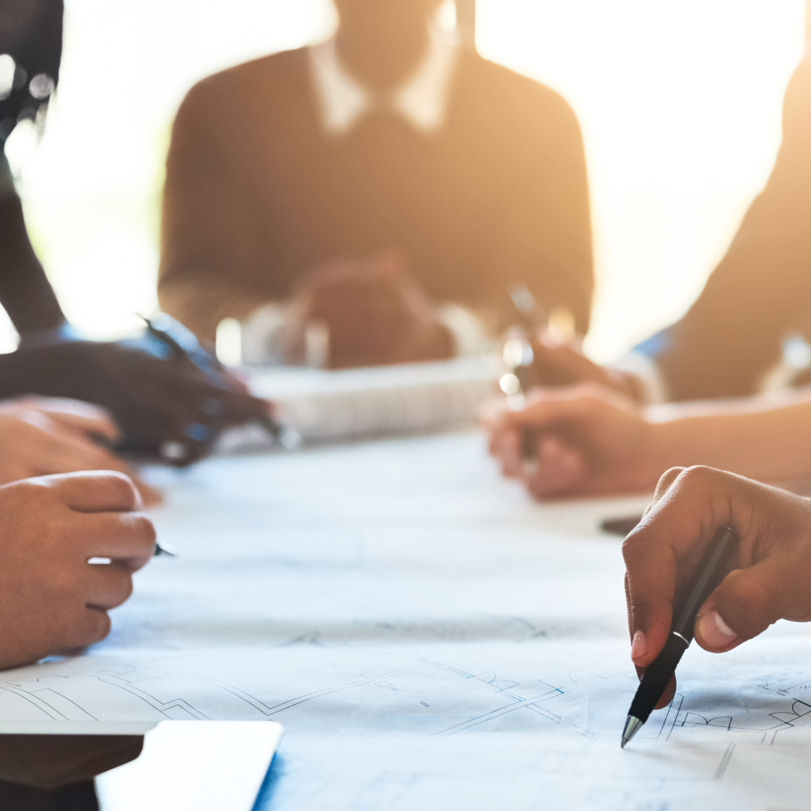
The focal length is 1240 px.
How far does the dark blazer seen at <372, 192> lie from the point of view of this shot?
a: 1.3 m
b: 0.7 m
Answer: a
I want the depth gap: how far behind the point at <492, 86> is the point at <685, 153>?
a: 0.6 m
b: 0.3 m
Answer: b
Work out which of the point at <288, 168> and the point at <113, 692> is closer to the camera.
a: the point at <113, 692>
b: the point at <288, 168>
Answer: a
What is the distance between the dark blazer seen at <372, 192> and the point at <288, 168>, measured point to point (m)? A rough figure will do.
Answer: 0.1 m
